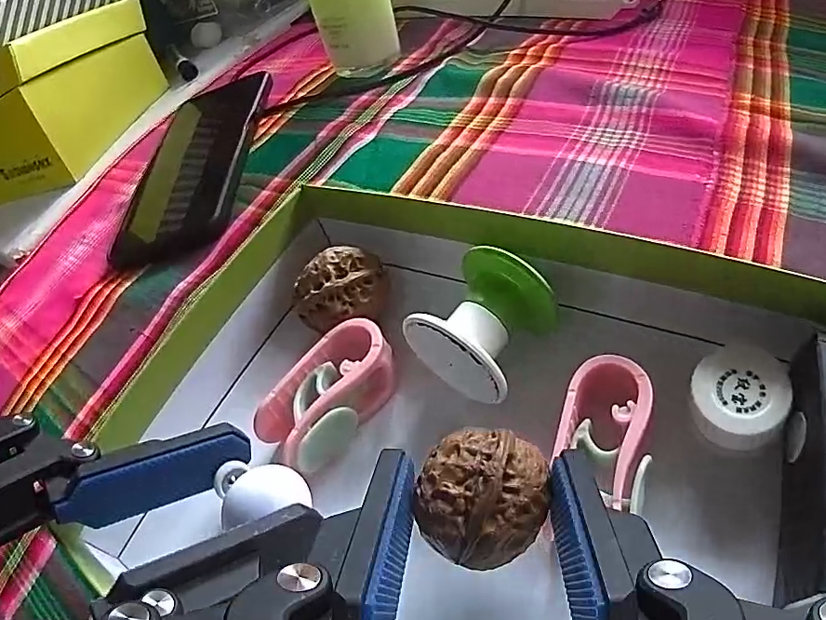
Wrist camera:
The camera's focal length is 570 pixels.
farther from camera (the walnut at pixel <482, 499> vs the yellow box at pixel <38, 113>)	yellow box
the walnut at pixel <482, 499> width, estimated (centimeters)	2.7
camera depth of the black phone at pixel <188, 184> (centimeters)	27.5
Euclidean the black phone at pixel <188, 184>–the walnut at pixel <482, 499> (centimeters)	25.3
